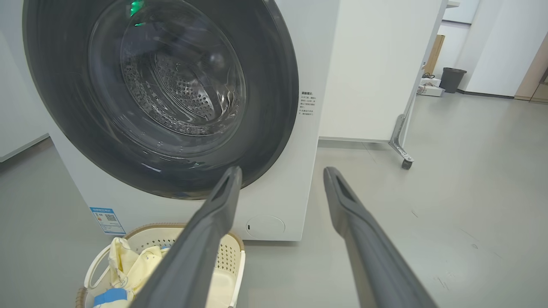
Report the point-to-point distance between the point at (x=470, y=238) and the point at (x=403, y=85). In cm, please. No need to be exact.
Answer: 69
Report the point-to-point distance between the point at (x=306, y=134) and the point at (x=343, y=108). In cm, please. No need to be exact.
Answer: 70
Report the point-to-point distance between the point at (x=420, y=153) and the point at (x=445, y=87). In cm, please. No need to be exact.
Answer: 205
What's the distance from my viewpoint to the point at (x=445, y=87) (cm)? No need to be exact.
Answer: 251
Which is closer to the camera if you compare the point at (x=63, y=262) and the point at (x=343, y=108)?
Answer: point at (x=63, y=262)
